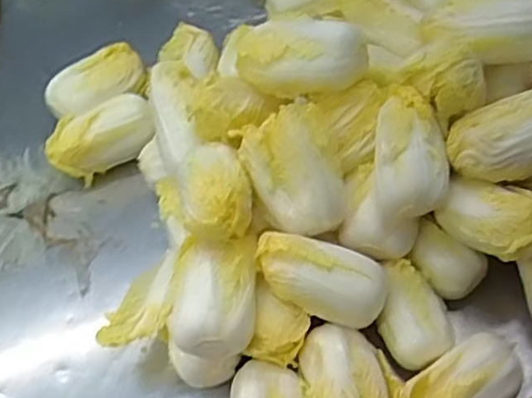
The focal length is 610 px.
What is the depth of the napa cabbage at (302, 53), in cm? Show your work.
Edges: (235, 65), (366, 48)
Physical size ≈ 13.8 cm
Size in the image = √((366 - 235)² + (65 - 48)²) = 132 px
Depth = focal length × physical size / size in the image = 610 × 13.8 / 132 = 63.8 cm
